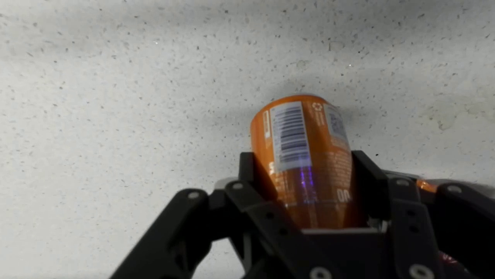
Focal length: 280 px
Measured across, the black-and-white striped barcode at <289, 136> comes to 18mm.
